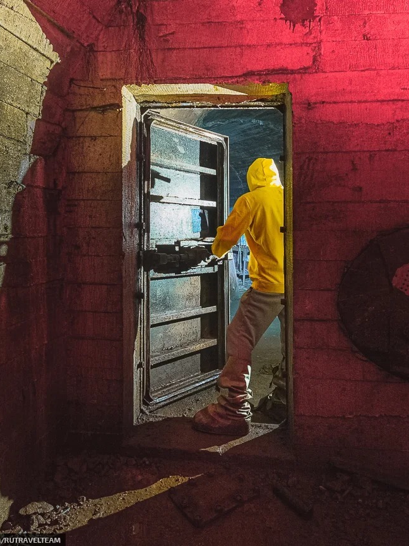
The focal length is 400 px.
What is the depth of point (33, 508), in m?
2.449
